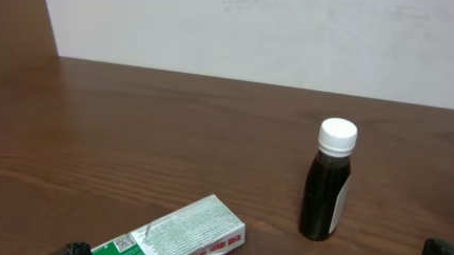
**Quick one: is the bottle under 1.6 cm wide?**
No

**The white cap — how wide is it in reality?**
Best guess: 2.9 cm.

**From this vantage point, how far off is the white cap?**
Roughly 27.2 cm from the viewpoint.

